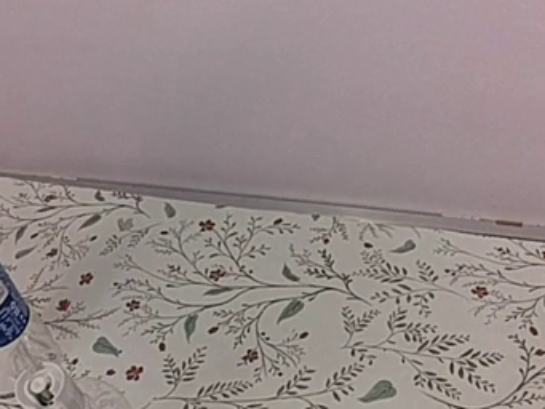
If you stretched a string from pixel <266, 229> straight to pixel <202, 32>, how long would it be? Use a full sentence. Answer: Measured point to point, pixel <266, 229> and pixel <202, 32> are 217 mm apart.
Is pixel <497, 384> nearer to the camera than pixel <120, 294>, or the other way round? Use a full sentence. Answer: Out of pixel <120, 294> and pixel <497, 384>, closest to the camera is pixel <497, 384>.
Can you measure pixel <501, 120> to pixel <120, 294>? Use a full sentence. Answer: distance from pixel <501, 120> to pixel <120, 294> is roughly 417 mm
